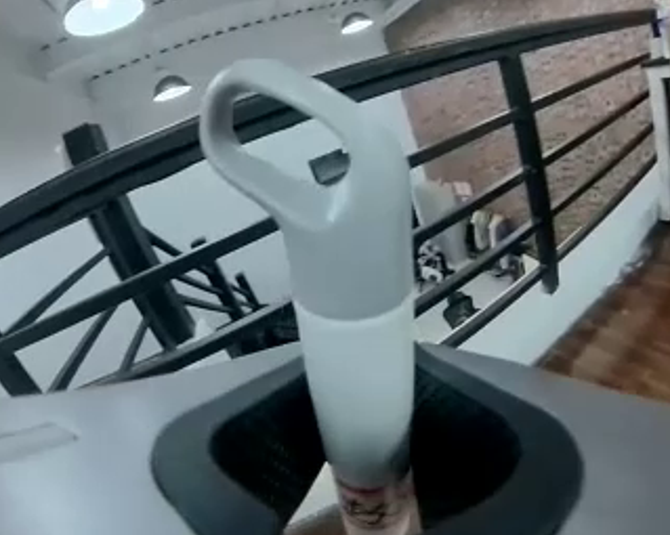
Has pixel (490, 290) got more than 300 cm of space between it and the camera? yep
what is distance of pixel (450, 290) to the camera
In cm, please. approx. 83.3 cm
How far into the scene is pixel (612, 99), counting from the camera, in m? approx. 2.396 m
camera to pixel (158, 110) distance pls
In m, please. approx. 4.819 m
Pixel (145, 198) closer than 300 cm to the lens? nope
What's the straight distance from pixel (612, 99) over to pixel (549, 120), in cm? approx. 99.5 cm
